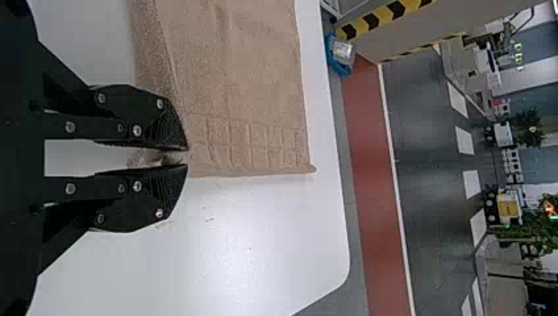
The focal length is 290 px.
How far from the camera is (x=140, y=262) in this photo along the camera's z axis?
0.238 m

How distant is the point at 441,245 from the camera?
12.502 ft

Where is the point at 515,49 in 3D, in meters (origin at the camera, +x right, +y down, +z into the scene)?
(8.713, -4.038, 10.639)

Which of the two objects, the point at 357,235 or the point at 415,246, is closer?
the point at 357,235

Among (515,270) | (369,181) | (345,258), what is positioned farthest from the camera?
(515,270)

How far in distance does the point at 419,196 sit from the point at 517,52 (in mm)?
11063

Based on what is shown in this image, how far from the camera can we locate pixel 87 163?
0.217 metres

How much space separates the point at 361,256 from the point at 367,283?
0.228 m

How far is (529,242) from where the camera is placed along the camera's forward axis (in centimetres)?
668.6

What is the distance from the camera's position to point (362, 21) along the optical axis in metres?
2.184

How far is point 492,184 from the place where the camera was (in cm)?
910.9

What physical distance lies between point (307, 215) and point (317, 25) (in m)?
0.342

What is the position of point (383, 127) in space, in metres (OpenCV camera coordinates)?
(1.018, -0.302, 2.895)

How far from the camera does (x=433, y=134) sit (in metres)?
4.396

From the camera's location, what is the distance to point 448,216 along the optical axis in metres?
4.330

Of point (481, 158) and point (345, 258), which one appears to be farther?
point (481, 158)

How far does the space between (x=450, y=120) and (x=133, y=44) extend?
637.0 centimetres

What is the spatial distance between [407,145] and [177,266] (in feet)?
11.454

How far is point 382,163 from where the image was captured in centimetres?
272.7

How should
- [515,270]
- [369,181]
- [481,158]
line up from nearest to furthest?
[369,181], [515,270], [481,158]

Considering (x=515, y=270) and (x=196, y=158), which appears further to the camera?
(x=515, y=270)

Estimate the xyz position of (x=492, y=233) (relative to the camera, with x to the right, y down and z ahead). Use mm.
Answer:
(5125, 1881, 6922)

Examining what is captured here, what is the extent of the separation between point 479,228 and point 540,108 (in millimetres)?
7842
